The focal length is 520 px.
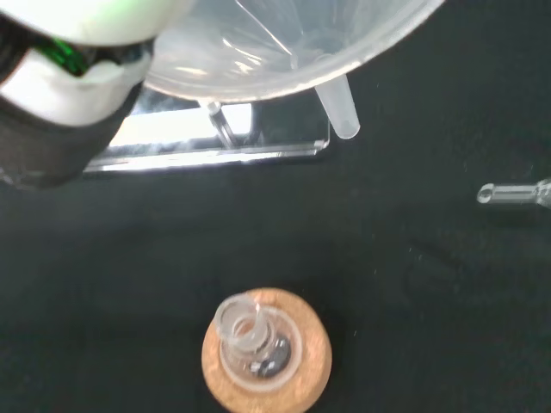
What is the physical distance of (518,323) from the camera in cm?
33.1

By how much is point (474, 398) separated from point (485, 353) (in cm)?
2.8

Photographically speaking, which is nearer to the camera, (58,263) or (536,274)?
(536,274)

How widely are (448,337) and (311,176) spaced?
0.15 metres

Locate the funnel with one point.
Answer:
(284, 52)

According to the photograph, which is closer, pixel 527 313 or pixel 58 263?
pixel 527 313

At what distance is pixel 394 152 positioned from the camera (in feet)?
1.32

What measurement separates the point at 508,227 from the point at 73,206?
0.33 m

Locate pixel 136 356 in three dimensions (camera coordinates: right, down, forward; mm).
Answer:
(-98, 104, 368)

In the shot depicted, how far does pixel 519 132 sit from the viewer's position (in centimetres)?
39.0

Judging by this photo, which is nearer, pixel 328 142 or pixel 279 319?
pixel 279 319

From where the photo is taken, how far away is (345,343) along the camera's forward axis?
0.34 meters

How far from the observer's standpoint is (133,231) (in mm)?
415

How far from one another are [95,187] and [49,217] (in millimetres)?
44

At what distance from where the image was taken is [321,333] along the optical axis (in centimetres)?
32.0

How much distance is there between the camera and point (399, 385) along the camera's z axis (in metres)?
0.33

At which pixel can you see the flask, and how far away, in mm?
(254,343), 283 mm

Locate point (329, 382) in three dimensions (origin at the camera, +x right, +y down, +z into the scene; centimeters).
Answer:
(3.3, 11.2, 33.6)

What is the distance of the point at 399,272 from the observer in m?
0.36
